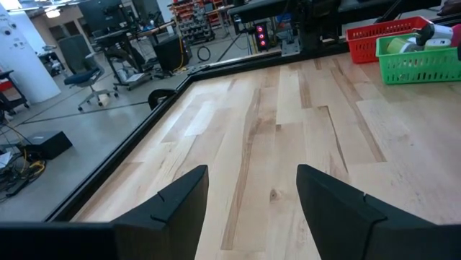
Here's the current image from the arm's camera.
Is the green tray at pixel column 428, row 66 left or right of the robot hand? Right, judging by the image.
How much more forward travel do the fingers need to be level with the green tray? Around 11.0 inches to go.
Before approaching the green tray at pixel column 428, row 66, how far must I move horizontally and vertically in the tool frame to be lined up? Move 11.6 inches right and 1.2 inches up.
